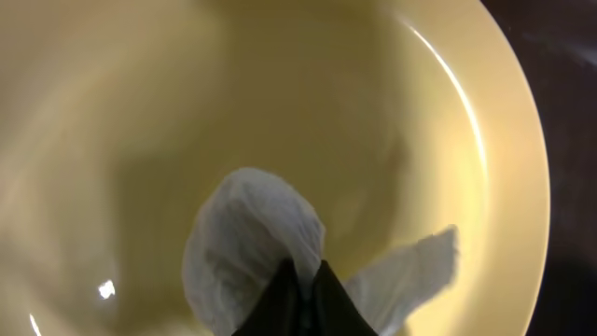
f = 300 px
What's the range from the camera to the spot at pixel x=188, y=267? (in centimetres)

9.6cm.

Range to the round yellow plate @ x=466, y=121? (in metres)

0.114m.

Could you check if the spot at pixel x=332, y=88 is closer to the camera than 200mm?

Yes.

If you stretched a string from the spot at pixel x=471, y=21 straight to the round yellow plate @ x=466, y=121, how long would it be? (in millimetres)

35mm.

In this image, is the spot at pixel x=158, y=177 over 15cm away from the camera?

No.

